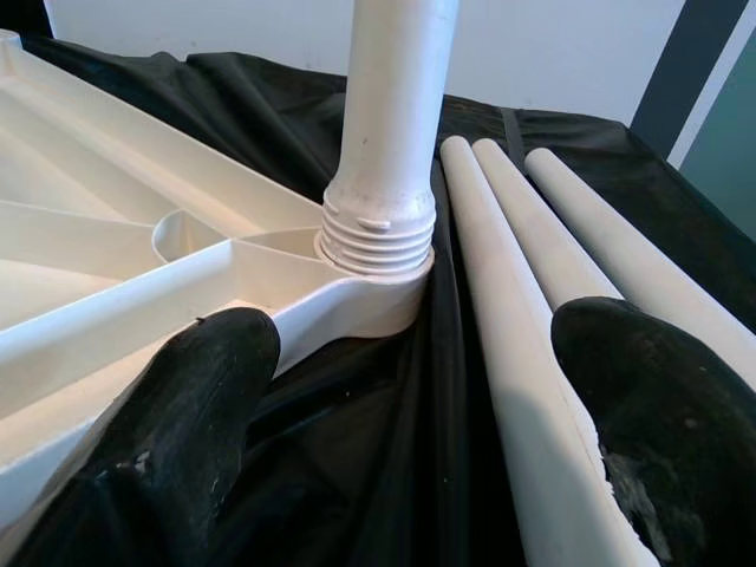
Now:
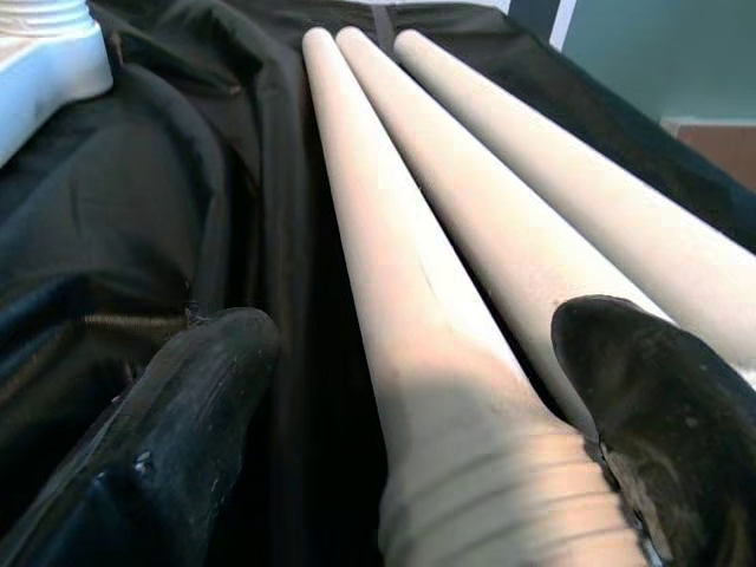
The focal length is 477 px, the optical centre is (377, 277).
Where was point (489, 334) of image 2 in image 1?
hidden
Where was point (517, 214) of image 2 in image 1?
hidden
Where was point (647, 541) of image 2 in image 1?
on the gripper
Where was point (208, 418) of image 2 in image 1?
on the gripper
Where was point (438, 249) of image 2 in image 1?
hidden
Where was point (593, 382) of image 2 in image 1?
on the gripper
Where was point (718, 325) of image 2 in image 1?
out of view
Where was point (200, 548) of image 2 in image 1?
on the gripper
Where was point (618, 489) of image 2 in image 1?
on the gripper
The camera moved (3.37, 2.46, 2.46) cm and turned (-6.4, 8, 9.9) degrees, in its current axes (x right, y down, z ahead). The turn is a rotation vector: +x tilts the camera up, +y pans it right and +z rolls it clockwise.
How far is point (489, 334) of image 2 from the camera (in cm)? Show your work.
In image 1: hidden, so can't triangulate
Depth ≈ 11.6 cm
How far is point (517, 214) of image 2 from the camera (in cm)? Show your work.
In image 1: hidden, so can't triangulate
Depth ≈ 15.1 cm
